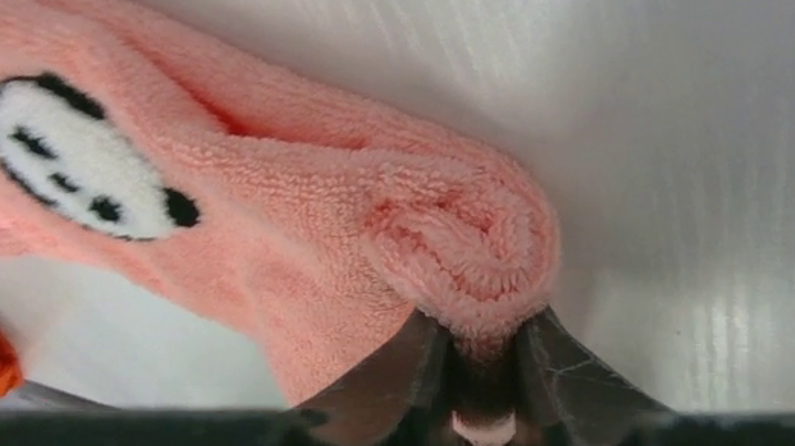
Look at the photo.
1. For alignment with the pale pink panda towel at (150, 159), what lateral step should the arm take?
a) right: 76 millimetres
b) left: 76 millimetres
b)
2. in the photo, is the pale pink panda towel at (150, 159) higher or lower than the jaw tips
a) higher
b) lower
a)
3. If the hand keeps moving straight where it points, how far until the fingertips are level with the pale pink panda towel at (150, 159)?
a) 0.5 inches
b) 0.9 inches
b)
